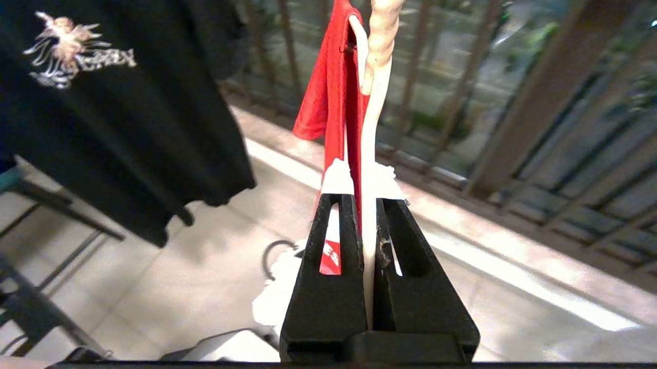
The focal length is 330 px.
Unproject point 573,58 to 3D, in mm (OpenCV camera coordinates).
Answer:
(459, -244, 616)

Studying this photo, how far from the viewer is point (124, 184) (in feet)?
2.269

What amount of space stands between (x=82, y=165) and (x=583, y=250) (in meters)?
1.324

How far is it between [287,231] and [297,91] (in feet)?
2.023

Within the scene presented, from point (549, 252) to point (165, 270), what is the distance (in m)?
1.482

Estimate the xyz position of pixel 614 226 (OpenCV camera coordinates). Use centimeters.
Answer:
(78.9, 10.7, 90.8)

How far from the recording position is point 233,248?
146.6cm

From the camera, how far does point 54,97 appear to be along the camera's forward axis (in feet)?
1.752

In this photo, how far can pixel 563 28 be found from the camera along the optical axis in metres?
0.579

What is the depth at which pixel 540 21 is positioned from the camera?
600 millimetres

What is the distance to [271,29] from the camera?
1011mm

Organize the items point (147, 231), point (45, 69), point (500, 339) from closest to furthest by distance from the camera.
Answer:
point (45, 69), point (147, 231), point (500, 339)

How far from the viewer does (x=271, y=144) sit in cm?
138.3

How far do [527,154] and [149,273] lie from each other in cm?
151.1

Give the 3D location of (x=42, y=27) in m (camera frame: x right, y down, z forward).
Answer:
(-0.419, -0.234, 0.477)

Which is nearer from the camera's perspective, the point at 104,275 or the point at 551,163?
the point at 551,163

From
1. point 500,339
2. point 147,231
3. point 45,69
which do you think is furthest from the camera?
point 500,339

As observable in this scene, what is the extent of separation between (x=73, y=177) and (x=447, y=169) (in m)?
1.003

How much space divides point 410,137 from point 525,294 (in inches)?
30.09

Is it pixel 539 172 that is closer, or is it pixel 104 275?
pixel 539 172

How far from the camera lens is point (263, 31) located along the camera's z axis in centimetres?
103.1

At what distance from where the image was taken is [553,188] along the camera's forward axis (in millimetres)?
925

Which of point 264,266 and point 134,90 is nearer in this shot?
point 134,90
